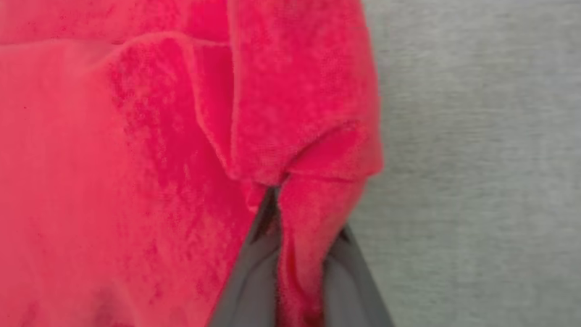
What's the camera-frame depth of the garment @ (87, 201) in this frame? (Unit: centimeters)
It's 12.7 centimeters away.
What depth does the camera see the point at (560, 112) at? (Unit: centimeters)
I'd estimate 13.5 centimeters.
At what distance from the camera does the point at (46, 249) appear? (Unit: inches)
Depth: 5.3 inches.
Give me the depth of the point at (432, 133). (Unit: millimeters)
I'd say 143 millimeters.
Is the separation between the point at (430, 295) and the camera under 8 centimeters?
no
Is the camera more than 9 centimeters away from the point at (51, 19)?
yes
